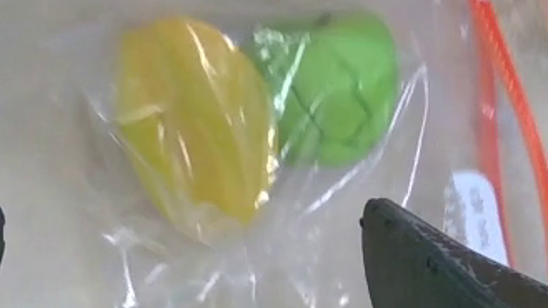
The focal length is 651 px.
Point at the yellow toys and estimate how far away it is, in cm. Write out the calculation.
Position in the image: (192, 117)
Edges: (156, 20), (240, 227)
Size in pixels = √((240 − 156)² + (227 − 20)²) = 223 px
True size ≈ 8.7 cm
Depth = focal length × true size / size in pixels = 651 × 8.7 / 223 = 25.4 cm
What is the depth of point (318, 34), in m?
0.25
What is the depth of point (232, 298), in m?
0.30
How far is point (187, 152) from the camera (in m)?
0.24
